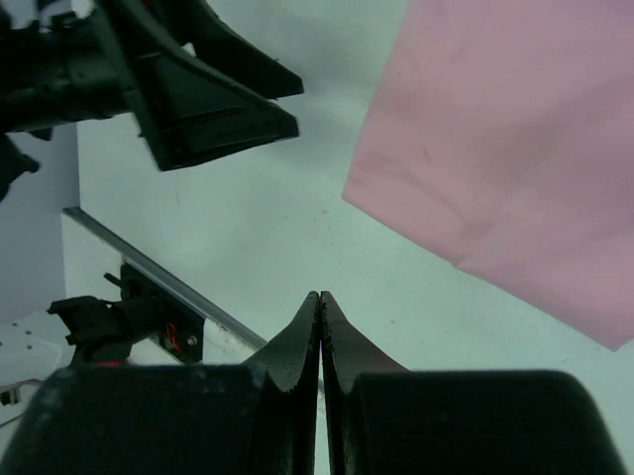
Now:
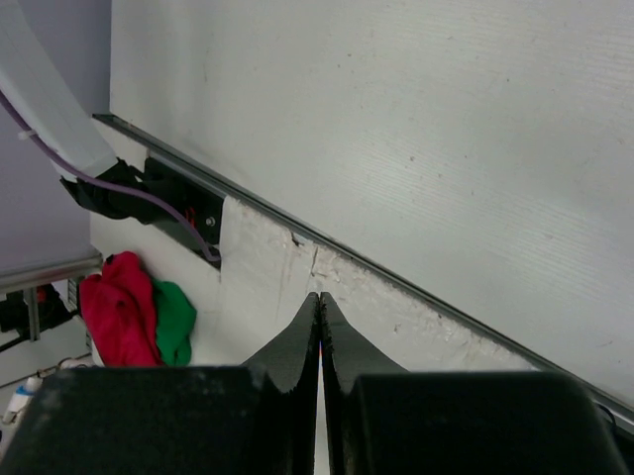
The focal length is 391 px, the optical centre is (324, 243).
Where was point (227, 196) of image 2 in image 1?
[207, 317]
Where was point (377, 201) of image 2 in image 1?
hidden
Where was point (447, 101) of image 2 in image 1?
[424, 276]
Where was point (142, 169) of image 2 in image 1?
[118, 276]
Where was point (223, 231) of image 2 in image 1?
[205, 349]
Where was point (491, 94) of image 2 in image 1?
[468, 279]
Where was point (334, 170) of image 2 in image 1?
hidden
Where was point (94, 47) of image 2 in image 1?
[61, 147]
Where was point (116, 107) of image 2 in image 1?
[87, 206]
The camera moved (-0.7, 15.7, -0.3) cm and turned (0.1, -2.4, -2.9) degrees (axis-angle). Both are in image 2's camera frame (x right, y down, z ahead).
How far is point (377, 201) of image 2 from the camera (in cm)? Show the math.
Match in image 1: hidden, so can't triangulate
Depth by eye ≈ 39.8 cm
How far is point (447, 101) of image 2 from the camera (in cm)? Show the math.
Match in image 1: (424, 276)
Lens distortion: small
Corrected for the turn = (424, 276) rotated by (-0.1, 2.4, 2.9) degrees = (440, 283)
Disparity in y = 283 − 101 = 182 px
Pixels from centre = 283 − 243 = 40 px
Depth = (focal length × move down − pixels from centre × move ahead) / disparity = (391 × 15.7 − 40 × (-0.3)) / 182 = (6138.7 − (-12)) / 182 = 6150.7 / 182 = 33.8 cm
